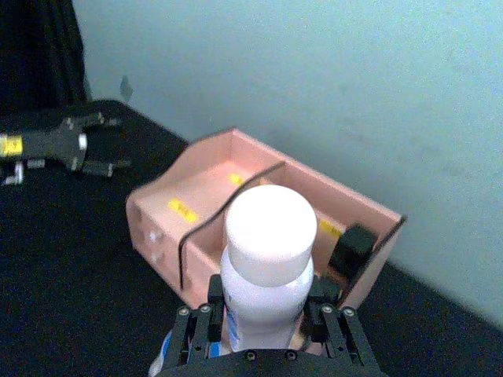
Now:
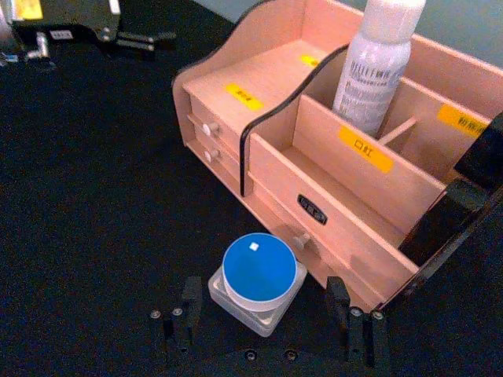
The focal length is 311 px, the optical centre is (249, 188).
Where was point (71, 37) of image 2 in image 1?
[44, 164]
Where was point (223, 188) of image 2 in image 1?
[167, 284]
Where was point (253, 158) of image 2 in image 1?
[189, 260]
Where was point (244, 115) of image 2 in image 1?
[183, 226]
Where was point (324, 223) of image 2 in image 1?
hidden
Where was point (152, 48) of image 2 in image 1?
[110, 174]
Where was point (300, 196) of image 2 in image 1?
hidden
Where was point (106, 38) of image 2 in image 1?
[74, 168]
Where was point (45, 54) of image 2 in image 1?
[20, 179]
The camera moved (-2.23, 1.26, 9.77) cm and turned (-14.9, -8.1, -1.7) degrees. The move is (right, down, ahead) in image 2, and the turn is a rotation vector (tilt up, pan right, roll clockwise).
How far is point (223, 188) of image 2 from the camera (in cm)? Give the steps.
In image 1: (167, 284)
Lens distortion: small
With the camera's turn undone = (167, 284) rotated by (14.9, 8.1, 1.7) degrees = (214, 197)
Disparity in x = 214 − 223 = -9 px, too small to triangulate
Estimated depth ≈ 33.6 cm
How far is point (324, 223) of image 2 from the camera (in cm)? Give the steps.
In image 1: hidden, so can't triangulate
Estimated depth ≈ 23.4 cm
